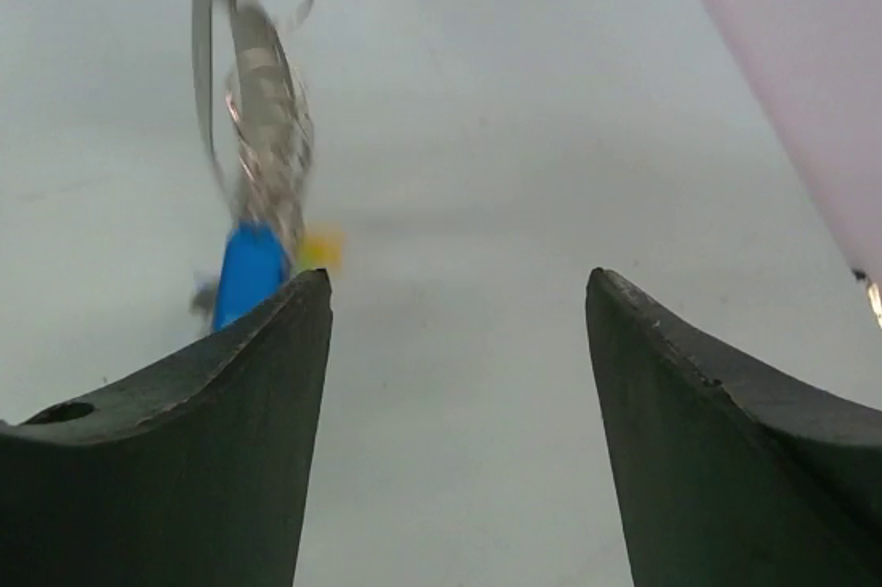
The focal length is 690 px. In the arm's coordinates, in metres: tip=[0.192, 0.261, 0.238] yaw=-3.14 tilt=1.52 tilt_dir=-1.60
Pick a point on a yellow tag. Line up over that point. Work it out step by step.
Yellow tag: at (322, 243)
Where the gripper would land: (238, 504)
Gap right in the picture ~ 0.021 m
Gap up in the picture ~ 0.147 m
Picture right, in the arm's axes = (cos(yaw), sin(yaw)) = (cos(-3.14), sin(-3.14)) = (-1.000, -0.002)
Picture up, in the arm's axes = (-sin(yaw), cos(yaw)) = (0.002, -1.000)
Move = gap right * picture right + gap up * picture up = 0.021 * (-1.000, -0.002) + 0.147 * (0.002, -1.000) = (-0.021, -0.147) m
Target = tip + move = (0.192, 0.261) + (-0.021, -0.147) = (0.171, 0.114) m
Length of the move = sqrt((-0.021)**2 + (-0.147)**2) = 0.148 m
Lined up already (within 0.02 m)? 0.148 >= 0.02, so no
